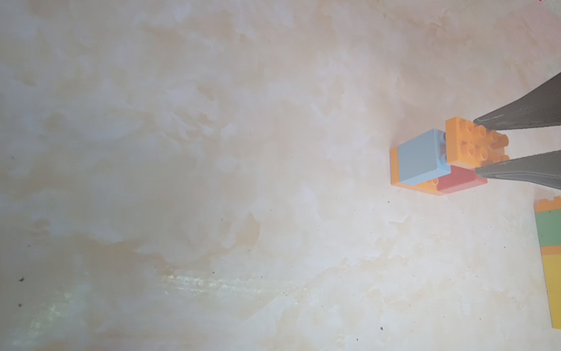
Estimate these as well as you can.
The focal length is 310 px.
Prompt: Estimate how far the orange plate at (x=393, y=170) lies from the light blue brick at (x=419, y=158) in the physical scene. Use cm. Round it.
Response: 3cm

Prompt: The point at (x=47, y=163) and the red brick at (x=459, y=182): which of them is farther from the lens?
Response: the red brick at (x=459, y=182)

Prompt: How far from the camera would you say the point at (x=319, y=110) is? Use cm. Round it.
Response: 26cm

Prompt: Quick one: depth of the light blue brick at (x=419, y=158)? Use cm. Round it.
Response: 24cm

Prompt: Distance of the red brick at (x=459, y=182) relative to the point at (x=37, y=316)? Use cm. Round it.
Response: 29cm

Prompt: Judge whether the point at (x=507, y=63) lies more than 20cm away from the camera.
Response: yes

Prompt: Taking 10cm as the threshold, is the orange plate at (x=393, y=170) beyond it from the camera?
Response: yes

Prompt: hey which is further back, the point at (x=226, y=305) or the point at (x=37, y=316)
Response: the point at (x=226, y=305)

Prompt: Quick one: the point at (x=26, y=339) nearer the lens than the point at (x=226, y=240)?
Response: yes

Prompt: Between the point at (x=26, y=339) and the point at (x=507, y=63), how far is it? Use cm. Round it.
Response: 55cm

